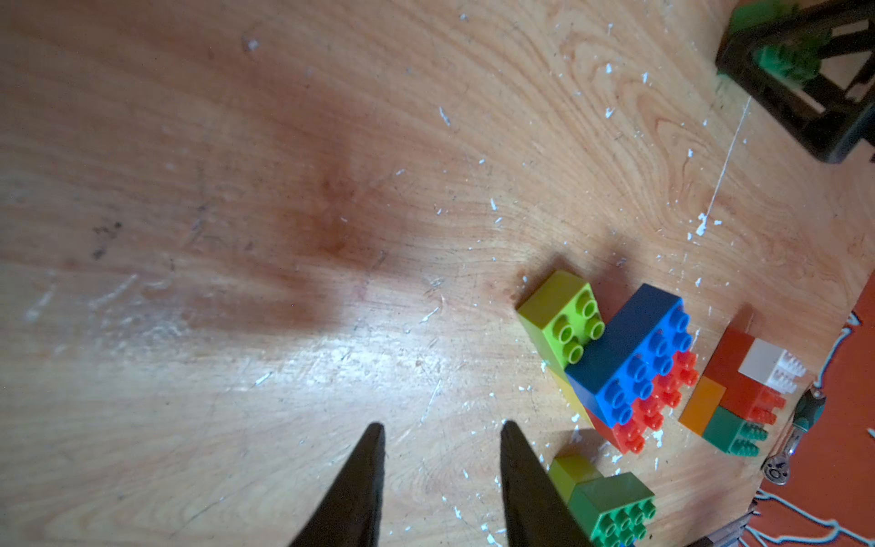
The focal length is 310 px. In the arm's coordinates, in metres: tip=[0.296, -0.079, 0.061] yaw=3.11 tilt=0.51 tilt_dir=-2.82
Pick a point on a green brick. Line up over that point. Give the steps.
Green brick: at (560, 317)
Spot straight below the gripper: (394, 360)
Error right in the picture ≈ 0.074 m
Error up in the picture ≈ 0.012 m
Picture right, in the arm's axes = (cos(yaw), sin(yaw)) = (cos(3.11), sin(3.11)) = (-1.000, 0.032)
Picture up, in the arm's axes = (-sin(yaw), cos(yaw)) = (-0.032, -1.000)
Move = error right × picture right + error up × picture up = 0.074 × (-1.000, 0.032) + 0.012 × (-0.032, -1.000) = (-0.074, -0.010) m
Target = tip + move = (0.296, -0.079) + (-0.074, -0.010) = (0.222, -0.089) m
Length of the move = √((-0.074)² + (-0.010)²) = 0.075 m
Already lined up (within 0.02 m)? 0.075 ≥ 0.02, so no
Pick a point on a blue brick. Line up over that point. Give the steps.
Blue brick: at (624, 359)
Spot straight below the gripper: (394, 360)
Error right in the picture ≈ 0.099 m
Error up in the picture ≈ -0.007 m
Picture right, in the arm's axes = (cos(yaw), sin(yaw)) = (cos(3.11), sin(3.11)) = (-1.000, 0.032)
Picture up, in the arm's axes = (-sin(yaw), cos(yaw)) = (-0.032, -1.000)
Move = error right × picture right + error up × picture up = 0.099 × (-1.000, 0.032) + (-0.007) × (-0.032, -1.000) = (-0.099, 0.010) m
Target = tip + move = (0.296, -0.079) + (-0.099, 0.010) = (0.197, -0.069) m
Length of the move = √((-0.099)² + 0.010²) = 0.100 m
Already lined up (within 0.02 m)? 0.100 ≥ 0.02, so no
